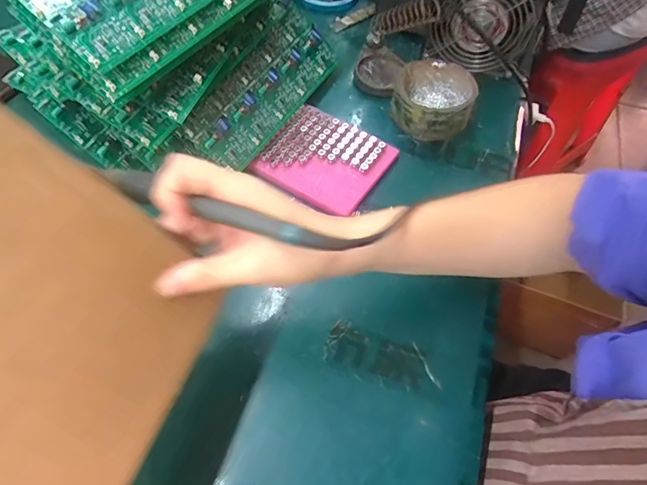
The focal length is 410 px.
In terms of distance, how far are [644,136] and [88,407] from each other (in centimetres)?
177.0

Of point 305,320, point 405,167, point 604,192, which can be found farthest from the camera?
point 405,167

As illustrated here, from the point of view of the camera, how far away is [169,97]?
37.1 centimetres

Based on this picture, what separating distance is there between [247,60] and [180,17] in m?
0.105

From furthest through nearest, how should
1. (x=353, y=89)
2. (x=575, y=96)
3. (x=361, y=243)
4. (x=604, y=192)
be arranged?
(x=575, y=96) > (x=353, y=89) > (x=604, y=192) > (x=361, y=243)

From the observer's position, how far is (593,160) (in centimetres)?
159.7

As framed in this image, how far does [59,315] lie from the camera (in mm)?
207

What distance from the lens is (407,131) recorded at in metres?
0.469

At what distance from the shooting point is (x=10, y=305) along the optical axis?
0.195 metres

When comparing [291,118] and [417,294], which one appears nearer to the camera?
[417,294]

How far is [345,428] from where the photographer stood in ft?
1.046

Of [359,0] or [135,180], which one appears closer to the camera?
[135,180]

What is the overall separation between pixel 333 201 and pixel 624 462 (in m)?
0.292

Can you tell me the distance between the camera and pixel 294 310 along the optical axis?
0.362m

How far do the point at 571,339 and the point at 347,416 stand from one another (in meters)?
0.785

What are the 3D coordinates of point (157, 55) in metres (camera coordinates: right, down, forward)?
(-0.137, -0.154, 0.338)

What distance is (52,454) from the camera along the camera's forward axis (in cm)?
19.4

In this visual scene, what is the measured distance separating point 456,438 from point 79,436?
25.5 cm

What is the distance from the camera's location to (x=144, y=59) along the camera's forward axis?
33.4cm

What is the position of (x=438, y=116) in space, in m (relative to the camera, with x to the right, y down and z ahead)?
(0.122, -0.134, 0.441)

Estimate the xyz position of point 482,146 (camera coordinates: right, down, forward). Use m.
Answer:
(0.179, -0.108, 0.468)

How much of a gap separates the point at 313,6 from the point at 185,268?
49.8 centimetres

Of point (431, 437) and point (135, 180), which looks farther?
point (431, 437)
